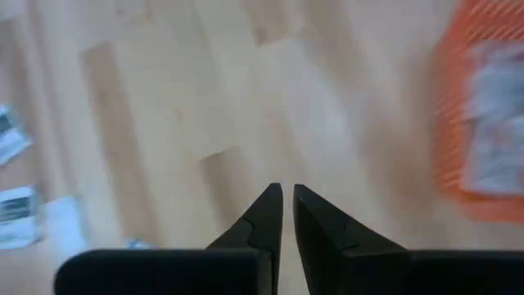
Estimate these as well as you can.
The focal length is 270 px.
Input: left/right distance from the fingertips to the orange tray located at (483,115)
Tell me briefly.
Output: About 15.0 cm to the right, I think.
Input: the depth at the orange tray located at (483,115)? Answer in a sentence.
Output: I'd say 19.2 cm.
